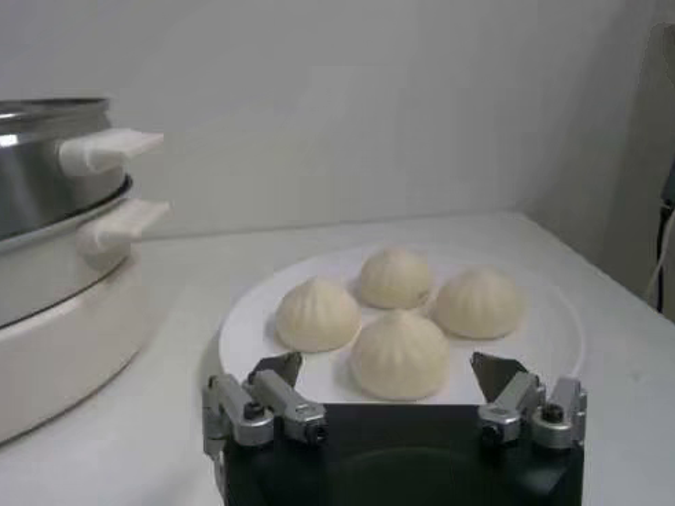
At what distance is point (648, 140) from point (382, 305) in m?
0.610

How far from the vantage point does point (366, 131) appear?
689mm

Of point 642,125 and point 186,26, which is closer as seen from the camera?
point 186,26

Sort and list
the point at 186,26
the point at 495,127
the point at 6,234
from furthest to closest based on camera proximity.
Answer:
the point at 495,127
the point at 186,26
the point at 6,234

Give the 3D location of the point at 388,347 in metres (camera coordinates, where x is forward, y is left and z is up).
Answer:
(0.334, -0.038, -0.070)

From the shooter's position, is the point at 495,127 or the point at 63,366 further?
the point at 495,127

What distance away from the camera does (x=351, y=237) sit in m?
0.688

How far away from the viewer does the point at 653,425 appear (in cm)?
30.4

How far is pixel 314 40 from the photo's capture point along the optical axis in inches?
24.99

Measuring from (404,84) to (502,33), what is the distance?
6.38 inches

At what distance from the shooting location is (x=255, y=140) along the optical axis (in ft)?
2.237

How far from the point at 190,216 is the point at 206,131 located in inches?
5.33

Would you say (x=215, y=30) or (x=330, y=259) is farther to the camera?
(x=215, y=30)

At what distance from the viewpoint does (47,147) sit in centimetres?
31.8

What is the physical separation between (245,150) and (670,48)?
2.264 feet

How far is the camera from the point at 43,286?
0.327 meters

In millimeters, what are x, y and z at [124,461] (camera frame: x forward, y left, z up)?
(321, 148, -145)

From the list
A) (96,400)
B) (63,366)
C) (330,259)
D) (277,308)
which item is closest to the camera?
(63,366)

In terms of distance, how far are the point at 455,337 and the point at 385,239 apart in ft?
0.905

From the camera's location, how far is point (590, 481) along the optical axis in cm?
26.8

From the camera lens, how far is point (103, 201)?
0.368 metres

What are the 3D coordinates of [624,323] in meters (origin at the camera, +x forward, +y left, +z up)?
(0.419, -0.281, -0.069)

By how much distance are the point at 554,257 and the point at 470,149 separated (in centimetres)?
23.7
